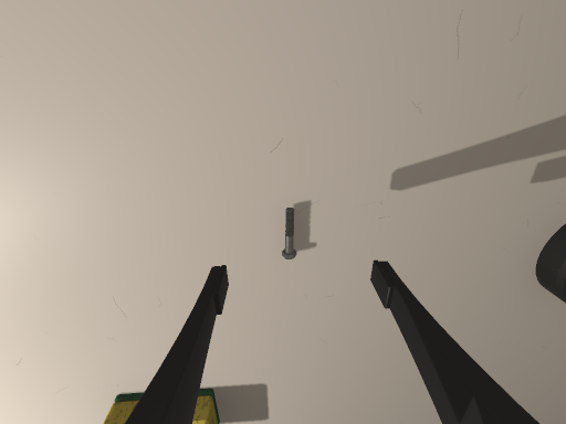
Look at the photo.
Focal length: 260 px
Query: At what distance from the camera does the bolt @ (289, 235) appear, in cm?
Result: 17.9 cm
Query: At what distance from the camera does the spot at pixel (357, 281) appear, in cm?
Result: 21.0 cm
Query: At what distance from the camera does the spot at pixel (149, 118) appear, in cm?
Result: 14.9 cm
